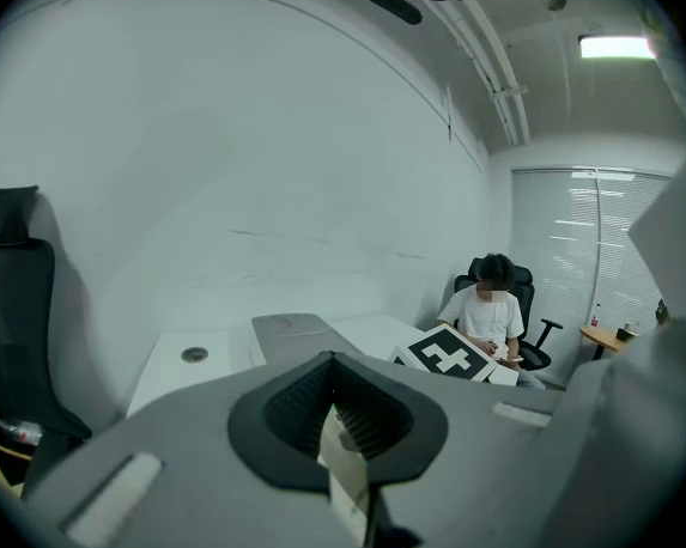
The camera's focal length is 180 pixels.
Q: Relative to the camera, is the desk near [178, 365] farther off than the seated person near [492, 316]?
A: no
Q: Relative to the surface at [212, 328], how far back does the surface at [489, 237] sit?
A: Looks like 1.557 metres.
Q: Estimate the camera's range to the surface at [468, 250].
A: Its depth is about 1.555 metres.
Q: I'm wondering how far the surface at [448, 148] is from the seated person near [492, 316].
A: That's roughly 1.239 metres.
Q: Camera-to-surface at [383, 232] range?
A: 0.818 metres or so.
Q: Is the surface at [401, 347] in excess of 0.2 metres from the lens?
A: no
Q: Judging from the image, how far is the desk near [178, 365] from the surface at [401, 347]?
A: It's about 0.464 metres.
